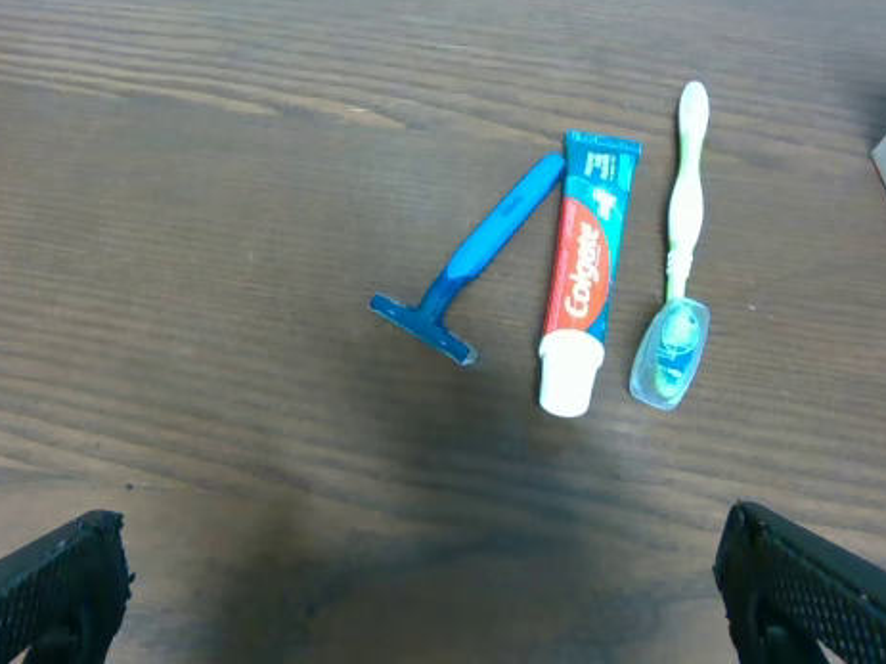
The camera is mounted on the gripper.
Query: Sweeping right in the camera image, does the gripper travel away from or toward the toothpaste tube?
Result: Toward.
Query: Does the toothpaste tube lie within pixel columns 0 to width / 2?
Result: No.
